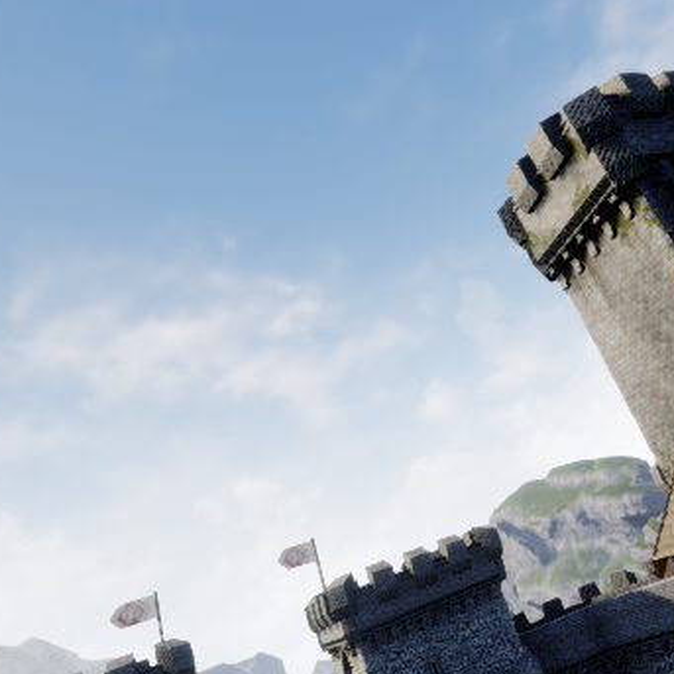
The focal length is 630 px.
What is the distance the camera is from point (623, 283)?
844 inches

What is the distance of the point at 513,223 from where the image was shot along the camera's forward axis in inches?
1019

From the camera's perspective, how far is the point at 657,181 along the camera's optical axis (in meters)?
20.0

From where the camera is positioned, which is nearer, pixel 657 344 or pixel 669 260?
pixel 669 260

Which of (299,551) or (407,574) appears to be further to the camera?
(299,551)

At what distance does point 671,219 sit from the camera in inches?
760

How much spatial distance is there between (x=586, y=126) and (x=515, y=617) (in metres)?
38.6

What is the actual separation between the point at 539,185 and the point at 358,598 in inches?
1093

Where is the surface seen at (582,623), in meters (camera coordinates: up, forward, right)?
(-18.82, 42.52, 16.62)

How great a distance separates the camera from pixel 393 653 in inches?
1555

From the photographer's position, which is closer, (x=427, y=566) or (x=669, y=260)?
(x=669, y=260)

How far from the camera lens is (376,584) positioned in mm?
40019

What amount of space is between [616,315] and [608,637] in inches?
1151

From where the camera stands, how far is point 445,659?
39.7 m

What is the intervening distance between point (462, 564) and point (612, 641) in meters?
11.2

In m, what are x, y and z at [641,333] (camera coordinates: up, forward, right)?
(0.19, 21.17, 10.83)

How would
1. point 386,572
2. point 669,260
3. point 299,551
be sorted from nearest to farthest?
1. point 669,260
2. point 386,572
3. point 299,551

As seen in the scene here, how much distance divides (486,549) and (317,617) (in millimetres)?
12307

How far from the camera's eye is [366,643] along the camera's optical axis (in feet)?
130

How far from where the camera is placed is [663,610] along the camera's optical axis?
39.2m

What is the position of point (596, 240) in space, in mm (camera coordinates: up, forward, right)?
(3655, 22307, 9801)

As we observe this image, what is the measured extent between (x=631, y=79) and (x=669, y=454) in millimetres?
13465

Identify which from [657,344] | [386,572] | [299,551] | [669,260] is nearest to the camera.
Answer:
[669,260]
